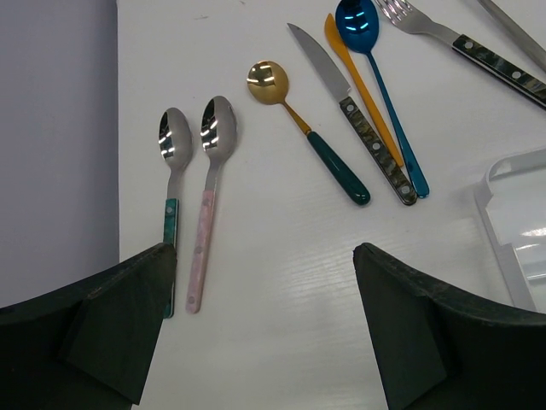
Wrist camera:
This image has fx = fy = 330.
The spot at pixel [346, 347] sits 0.26 metres from the camera.
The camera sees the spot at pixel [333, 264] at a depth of 0.28 metres.
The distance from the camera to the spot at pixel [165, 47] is 0.42 metres.
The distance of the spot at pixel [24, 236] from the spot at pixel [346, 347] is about 0.30 metres.
